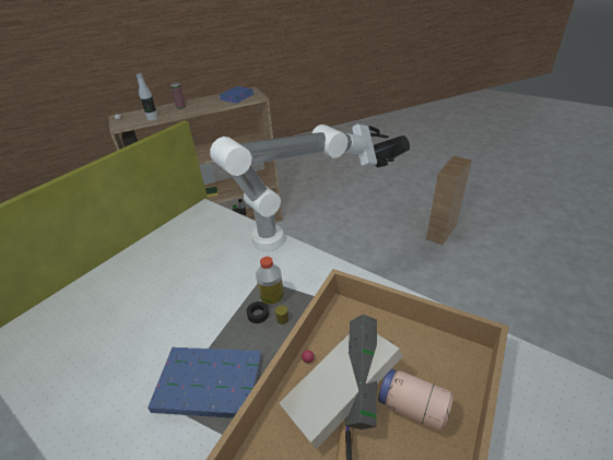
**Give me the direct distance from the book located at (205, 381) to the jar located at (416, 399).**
It's about 41.9 cm.

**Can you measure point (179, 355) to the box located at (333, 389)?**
Somewhere around 35.5 cm.

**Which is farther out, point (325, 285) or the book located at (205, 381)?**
The farther one is point (325, 285).

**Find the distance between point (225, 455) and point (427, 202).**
246.5 cm or so.

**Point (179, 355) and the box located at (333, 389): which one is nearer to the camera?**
Looks like the box located at (333, 389).

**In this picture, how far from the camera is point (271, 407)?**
76.8 cm or so.

